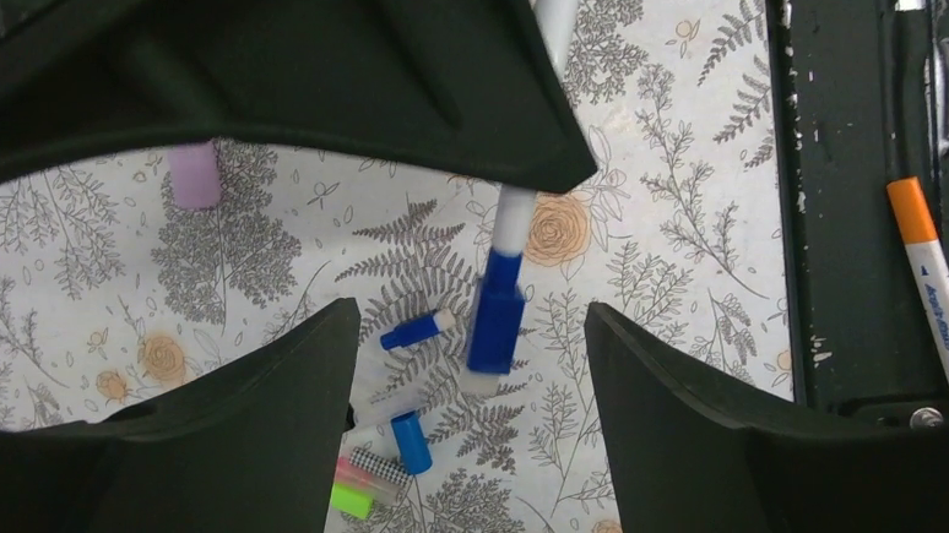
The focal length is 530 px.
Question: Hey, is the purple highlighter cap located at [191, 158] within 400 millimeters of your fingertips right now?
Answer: yep

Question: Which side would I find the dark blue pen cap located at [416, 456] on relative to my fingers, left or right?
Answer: left

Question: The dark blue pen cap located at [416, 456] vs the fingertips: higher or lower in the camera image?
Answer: lower

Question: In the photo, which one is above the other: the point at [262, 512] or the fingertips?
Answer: the fingertips

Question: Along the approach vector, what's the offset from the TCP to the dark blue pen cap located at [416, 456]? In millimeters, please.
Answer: 13 millimeters

